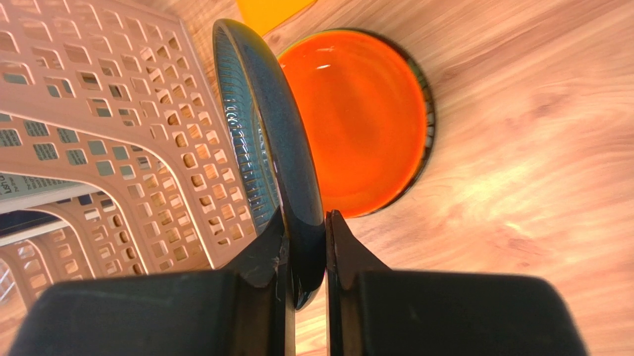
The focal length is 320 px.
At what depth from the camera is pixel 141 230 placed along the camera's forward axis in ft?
0.989

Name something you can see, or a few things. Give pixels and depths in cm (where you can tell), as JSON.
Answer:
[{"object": "slate-blue plate", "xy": [260, 126]}, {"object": "orange plate", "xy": [357, 118], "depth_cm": 26.2}]

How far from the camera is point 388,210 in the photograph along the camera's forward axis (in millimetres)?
286

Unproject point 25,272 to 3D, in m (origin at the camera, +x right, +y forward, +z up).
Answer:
(-0.369, 0.406, -0.122)

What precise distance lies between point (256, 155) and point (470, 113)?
168 mm

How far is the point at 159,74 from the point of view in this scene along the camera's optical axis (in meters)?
0.299

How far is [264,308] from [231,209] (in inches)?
10.26

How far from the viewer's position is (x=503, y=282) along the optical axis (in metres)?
0.033

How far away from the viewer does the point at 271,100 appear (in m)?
0.105

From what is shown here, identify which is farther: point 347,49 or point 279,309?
point 347,49

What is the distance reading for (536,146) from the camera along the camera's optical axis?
234 mm

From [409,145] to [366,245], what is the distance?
0.360ft

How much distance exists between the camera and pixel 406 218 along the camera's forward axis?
0.920ft

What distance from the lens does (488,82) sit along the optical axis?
0.787ft

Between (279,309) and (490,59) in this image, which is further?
(490,59)

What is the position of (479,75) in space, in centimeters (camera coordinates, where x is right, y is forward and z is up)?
(12.7, 24.1, 7.7)

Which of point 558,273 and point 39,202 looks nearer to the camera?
point 558,273

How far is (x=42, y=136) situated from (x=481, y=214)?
1.190 feet
